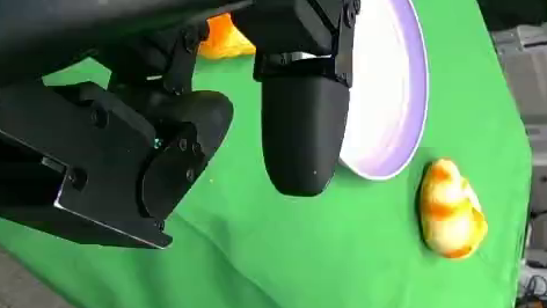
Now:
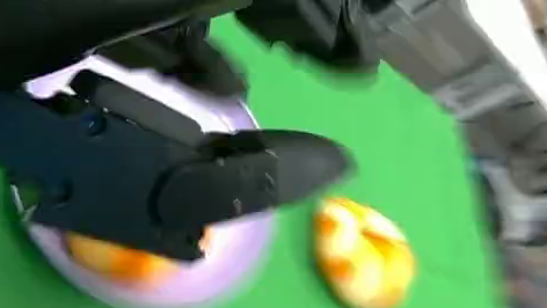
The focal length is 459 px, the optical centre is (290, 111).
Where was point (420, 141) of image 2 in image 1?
[504, 155]
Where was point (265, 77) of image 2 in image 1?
[429, 39]
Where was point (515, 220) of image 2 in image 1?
hidden
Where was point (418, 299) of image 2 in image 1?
[465, 274]
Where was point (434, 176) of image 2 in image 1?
[504, 189]
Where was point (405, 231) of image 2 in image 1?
hidden
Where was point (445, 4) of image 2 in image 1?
out of view
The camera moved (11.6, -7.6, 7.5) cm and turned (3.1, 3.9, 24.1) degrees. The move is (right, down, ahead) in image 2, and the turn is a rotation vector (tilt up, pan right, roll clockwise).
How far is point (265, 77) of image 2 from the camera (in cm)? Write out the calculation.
In image 1: (429, 39)
Lens distortion: small
Without the rotation = (429, 39) rotated by (-3.1, -3.9, -24.1) degrees = (360, 22)
Shift in x = 360 - 265 = 95 px
Pixels from centre = 360 - 290 = 70 px
Depth = (focal length × move right - pixels from centre × move ahead) / shift = (459 × 11.6 - 70 × 7.5) / 95 = (5324.4 - 525) / 95 = 4799.4 / 95 = 50.5 cm
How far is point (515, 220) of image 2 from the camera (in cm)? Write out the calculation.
In image 1: hidden, so can't triangulate
Depth ≈ 299.7 cm
